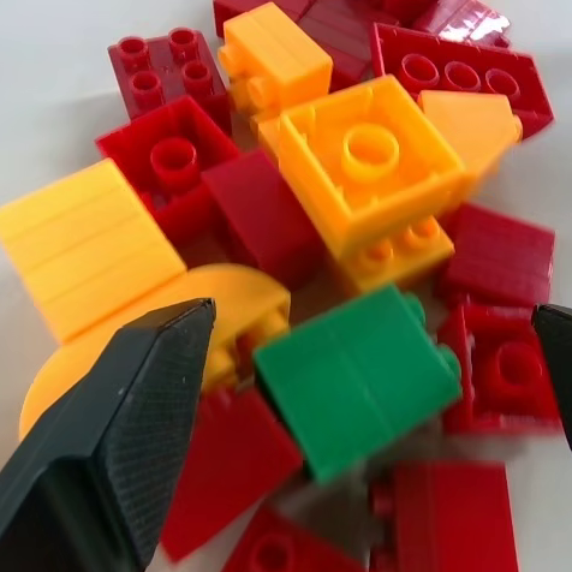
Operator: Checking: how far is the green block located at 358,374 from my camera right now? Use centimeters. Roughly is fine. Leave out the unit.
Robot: 11
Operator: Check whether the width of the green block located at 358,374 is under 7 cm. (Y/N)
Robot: Y.
